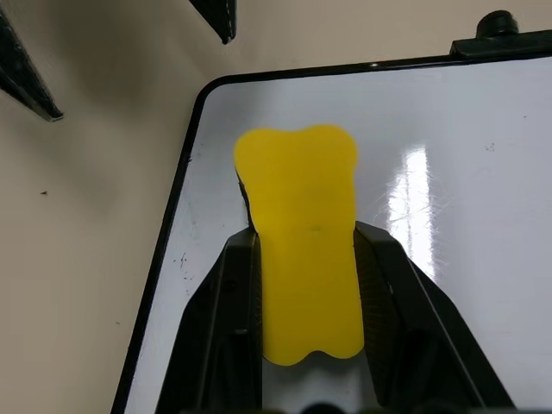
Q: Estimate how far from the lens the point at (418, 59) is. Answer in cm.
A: I'd say 13.0 centimeters.
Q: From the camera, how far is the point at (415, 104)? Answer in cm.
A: Its depth is about 12.3 centimeters.
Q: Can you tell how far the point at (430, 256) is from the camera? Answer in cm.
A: It's about 10.6 centimeters away.
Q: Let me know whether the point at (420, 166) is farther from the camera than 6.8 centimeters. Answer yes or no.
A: yes
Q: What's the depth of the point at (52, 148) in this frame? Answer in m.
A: Roughly 0.134 meters.
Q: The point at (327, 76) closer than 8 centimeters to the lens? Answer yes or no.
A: no
